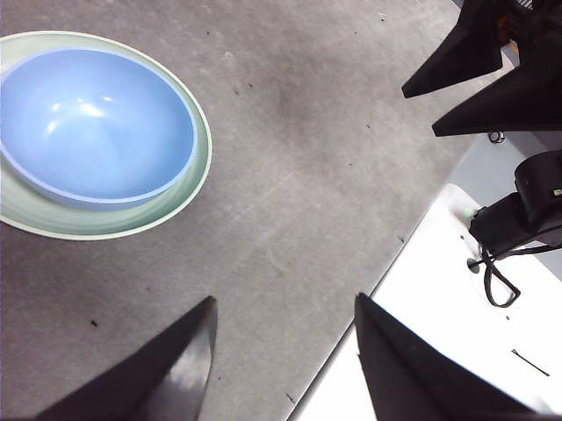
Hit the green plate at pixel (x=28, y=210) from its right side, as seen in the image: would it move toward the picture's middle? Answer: No
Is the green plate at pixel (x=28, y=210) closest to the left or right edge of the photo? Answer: Left
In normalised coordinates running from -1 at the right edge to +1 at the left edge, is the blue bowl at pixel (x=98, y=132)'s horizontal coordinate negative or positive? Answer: Positive
